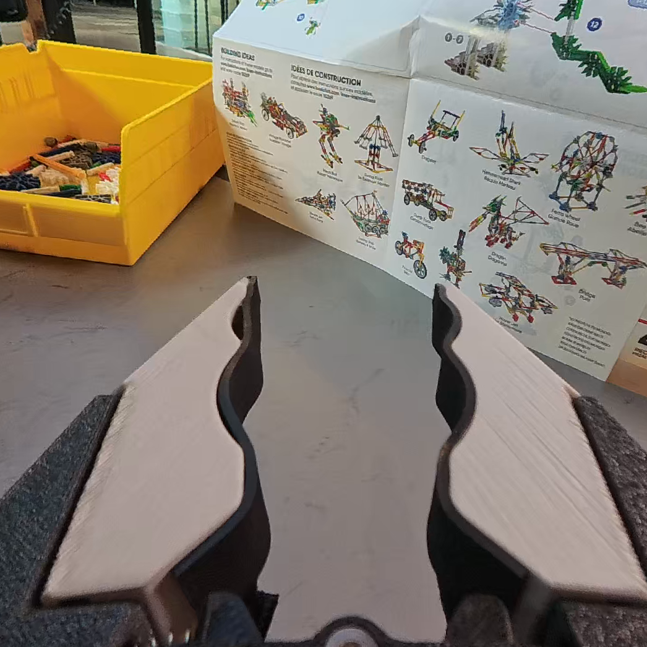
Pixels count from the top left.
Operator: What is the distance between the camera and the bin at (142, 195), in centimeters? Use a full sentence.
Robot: The bin at (142, 195) appears at a camera distance of 37.0 cm.
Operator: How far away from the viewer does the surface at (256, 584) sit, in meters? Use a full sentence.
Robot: The camera sees the surface at (256, 584) at a depth of 0.186 m.
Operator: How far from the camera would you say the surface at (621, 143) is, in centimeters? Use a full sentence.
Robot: The camera is separated from the surface at (621, 143) by 25.6 cm.
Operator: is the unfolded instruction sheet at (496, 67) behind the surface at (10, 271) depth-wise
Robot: no
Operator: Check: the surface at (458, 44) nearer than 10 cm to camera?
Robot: no
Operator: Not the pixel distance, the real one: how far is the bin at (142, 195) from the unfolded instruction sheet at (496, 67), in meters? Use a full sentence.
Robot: A straight line from the bin at (142, 195) to the unfolded instruction sheet at (496, 67) would be 0.250 m long.
